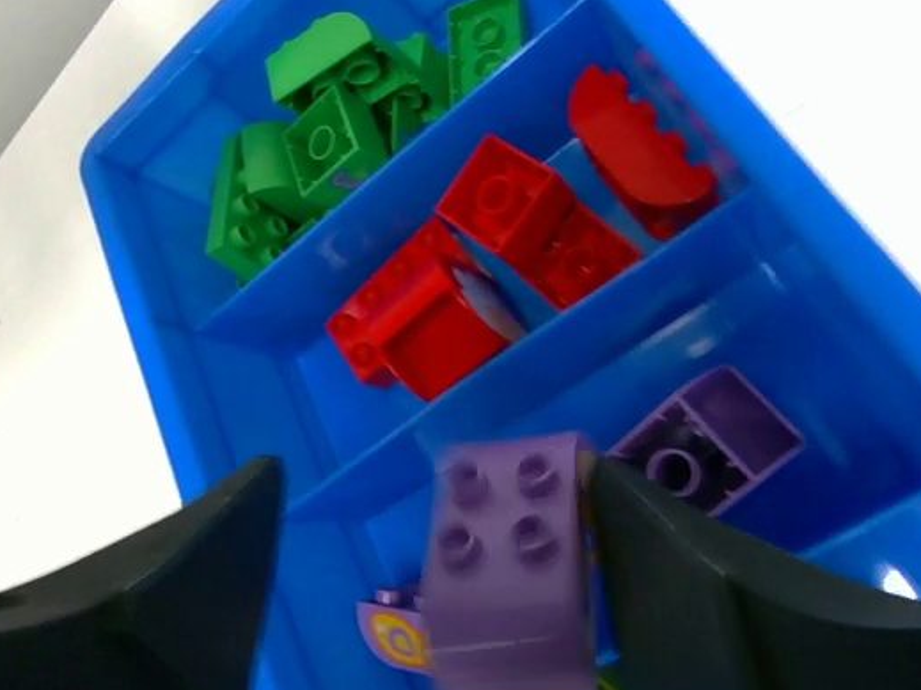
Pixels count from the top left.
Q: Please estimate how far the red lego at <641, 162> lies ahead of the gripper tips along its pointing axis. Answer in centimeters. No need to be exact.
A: 11 centimeters along the approach axis.
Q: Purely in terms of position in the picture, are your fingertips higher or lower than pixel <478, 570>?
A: The fingertips are higher in the picture.
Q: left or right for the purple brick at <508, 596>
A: For the purple brick at <508, 596>, it's right.
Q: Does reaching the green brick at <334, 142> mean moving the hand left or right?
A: My answer: left.
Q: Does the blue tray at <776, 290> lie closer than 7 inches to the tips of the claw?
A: yes
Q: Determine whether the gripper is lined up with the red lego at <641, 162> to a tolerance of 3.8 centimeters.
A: no
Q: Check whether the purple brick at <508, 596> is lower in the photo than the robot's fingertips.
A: Yes.
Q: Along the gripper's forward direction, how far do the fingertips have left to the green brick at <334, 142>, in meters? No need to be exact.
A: Around 0.15 meters forward.
